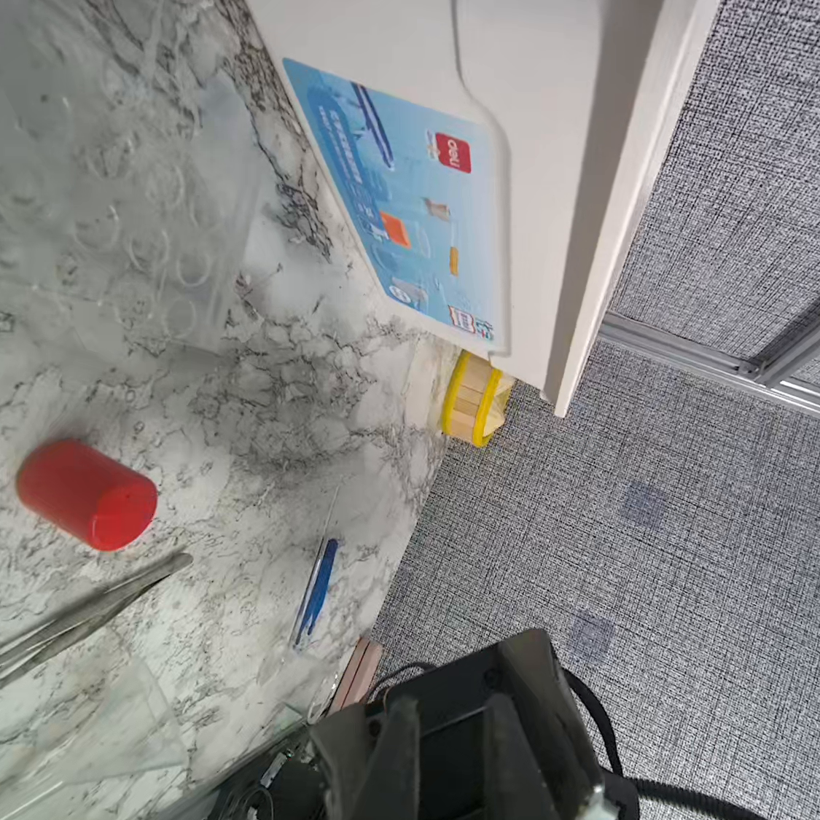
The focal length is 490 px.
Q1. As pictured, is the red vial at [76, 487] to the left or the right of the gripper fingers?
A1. left

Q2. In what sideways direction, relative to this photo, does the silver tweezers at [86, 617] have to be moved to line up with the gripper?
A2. right

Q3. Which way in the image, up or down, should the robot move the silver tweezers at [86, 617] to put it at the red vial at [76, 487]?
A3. up

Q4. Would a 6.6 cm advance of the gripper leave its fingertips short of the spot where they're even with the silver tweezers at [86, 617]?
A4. yes

